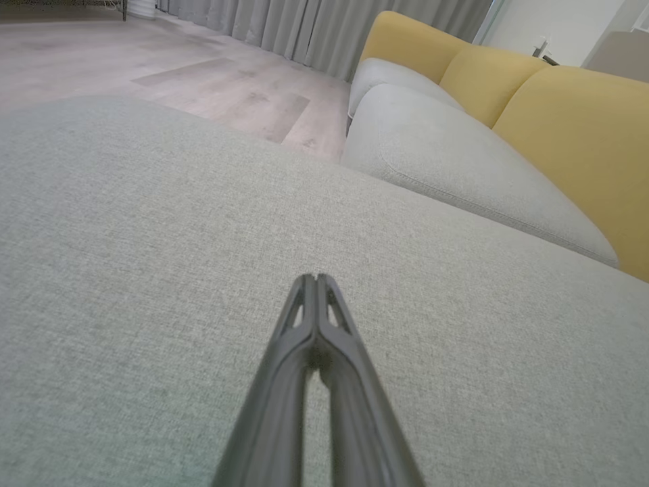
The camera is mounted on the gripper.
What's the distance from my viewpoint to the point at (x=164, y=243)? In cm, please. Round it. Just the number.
19
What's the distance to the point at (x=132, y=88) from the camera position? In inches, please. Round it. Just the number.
53
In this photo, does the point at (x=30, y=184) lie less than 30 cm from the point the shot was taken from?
yes
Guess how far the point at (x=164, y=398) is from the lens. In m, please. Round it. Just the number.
0.13
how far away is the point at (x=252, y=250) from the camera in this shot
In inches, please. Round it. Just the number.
8
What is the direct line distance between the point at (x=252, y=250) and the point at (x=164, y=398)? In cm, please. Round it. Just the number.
10
